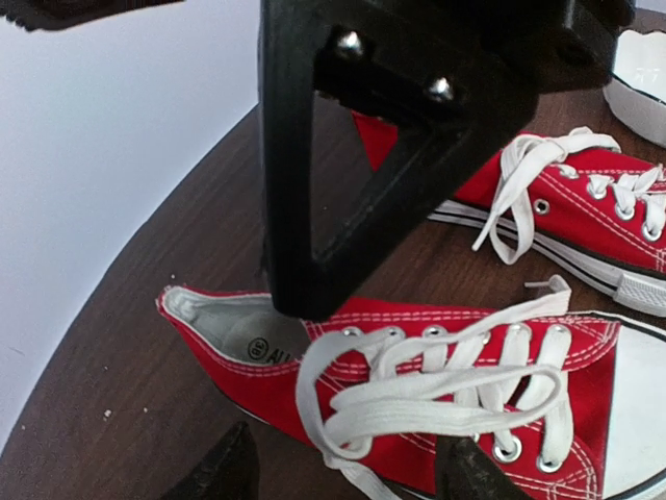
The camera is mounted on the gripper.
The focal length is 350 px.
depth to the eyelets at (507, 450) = 0.096 meters
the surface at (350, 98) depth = 0.088 meters
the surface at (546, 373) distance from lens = 0.103 meters
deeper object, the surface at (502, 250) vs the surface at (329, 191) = the surface at (329, 191)
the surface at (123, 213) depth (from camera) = 0.380 meters
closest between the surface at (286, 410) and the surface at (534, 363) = the surface at (534, 363)
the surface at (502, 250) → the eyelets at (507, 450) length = 0.106 meters
